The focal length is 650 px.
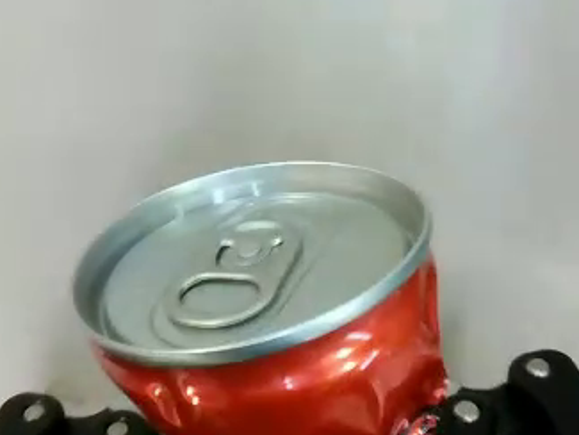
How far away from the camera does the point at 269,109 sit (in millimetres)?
171

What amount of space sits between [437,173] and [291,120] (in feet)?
0.142

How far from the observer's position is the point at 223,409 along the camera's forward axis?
0.103 metres

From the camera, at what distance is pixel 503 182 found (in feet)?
0.583

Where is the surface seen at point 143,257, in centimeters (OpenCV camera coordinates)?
(-3.0, 0.9, 13.2)

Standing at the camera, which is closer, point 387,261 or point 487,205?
point 387,261

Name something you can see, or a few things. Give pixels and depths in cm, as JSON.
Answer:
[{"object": "red can", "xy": [271, 343], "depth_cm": 10.1}]

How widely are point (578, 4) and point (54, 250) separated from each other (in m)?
0.167

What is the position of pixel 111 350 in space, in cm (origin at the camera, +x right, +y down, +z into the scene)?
(-3.0, 2.3, 10.8)

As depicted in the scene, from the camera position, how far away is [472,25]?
0.167m

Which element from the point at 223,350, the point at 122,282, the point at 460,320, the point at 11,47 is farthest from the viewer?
the point at 460,320

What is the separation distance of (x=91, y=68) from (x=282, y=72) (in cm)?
5.2

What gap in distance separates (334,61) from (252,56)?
22mm

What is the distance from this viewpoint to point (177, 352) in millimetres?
103

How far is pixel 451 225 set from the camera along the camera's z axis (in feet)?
0.593

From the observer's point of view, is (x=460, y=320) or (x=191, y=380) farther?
(x=460, y=320)

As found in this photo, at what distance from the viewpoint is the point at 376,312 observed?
10.5cm

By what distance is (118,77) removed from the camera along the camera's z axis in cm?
16.8
